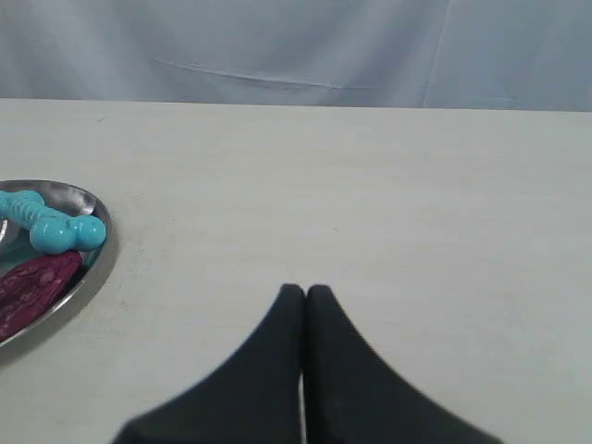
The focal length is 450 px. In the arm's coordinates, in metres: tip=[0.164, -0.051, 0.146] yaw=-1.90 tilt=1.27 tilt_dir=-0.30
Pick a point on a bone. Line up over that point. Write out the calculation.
Bone: at (51, 224)
Going straight down, the gripper lands: below the image
Offset right in the image ≈ -0.210 m
Offset up in the image ≈ 0.217 m
Image right, in the arm's axes = (cos(yaw), sin(yaw)) = (cos(-1.90), sin(-1.90)) = (-0.323, -0.946)
Image up, in the arm's axes = (-sin(yaw), cos(yaw)) = (0.946, -0.323)
Move = offset right · image right + offset up · image up = -0.210 · (-0.323, -0.946) + 0.217 · (0.946, -0.323) = (0.273, 0.129) m
New position = tip + move = (0.164, -0.051) + (0.273, 0.129) = (0.437, 0.078) m
Length of the move = √(0.273² + 0.129²) = 0.302 m
Lined up before moving (within 0.02 m)? 0.302 ≥ 0.02, so no
